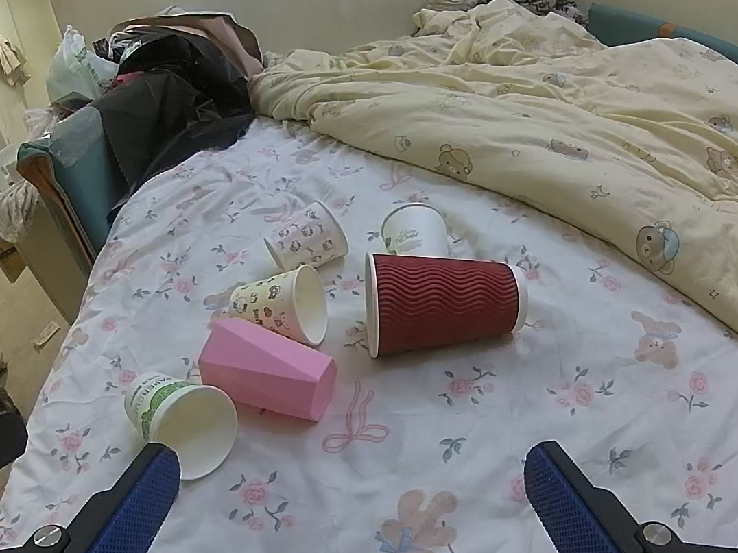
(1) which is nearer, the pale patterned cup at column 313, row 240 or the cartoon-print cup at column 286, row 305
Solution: The cartoon-print cup
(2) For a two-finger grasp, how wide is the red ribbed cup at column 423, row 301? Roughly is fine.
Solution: Roughly 7 centimetres
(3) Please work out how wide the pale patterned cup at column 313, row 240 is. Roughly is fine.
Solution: Roughly 8 centimetres
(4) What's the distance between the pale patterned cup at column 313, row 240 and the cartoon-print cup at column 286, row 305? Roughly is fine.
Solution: Roughly 11 centimetres
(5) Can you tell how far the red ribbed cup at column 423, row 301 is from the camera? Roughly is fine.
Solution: Roughly 31 centimetres
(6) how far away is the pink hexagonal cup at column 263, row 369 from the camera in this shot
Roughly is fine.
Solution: Roughly 30 centimetres
